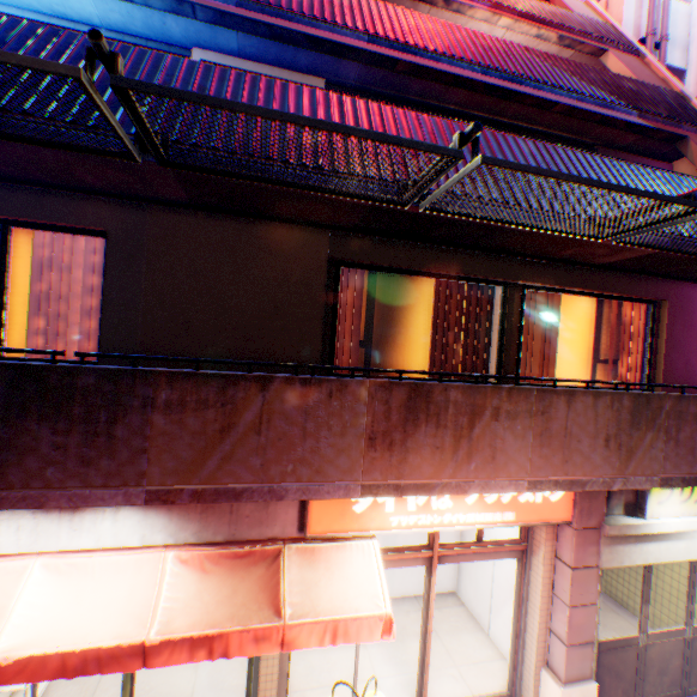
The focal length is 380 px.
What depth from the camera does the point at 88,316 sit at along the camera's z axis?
15.9 ft

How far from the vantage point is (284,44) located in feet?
20.1

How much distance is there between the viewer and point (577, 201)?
4.76 metres

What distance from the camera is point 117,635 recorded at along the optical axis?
3864mm

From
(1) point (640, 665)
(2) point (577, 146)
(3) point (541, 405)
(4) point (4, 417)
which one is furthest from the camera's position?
(2) point (577, 146)

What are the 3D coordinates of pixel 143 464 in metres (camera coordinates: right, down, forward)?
(-1.83, 1.03, 3.49)

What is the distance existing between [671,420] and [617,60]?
9179 mm

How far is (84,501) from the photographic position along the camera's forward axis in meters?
3.42

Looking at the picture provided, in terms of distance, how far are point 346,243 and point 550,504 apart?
15.9 feet

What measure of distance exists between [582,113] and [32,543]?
10331 millimetres

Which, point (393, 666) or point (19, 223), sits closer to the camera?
point (19, 223)

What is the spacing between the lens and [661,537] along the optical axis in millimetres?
6008

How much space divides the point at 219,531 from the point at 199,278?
3.09 m

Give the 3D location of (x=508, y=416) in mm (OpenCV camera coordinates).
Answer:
(1820, 768, 4298)

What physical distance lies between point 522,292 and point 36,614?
279 inches

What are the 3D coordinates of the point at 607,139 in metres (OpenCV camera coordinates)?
(5.50, -4.43, 7.90)

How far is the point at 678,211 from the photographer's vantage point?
11.8 feet

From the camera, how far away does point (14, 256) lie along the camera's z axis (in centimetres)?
475

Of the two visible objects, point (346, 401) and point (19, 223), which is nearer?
point (346, 401)

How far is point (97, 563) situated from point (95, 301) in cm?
302

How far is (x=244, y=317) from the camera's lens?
492 centimetres

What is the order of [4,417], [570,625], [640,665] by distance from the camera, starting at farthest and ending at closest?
[640,665]
[570,625]
[4,417]

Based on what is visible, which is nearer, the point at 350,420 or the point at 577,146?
the point at 350,420
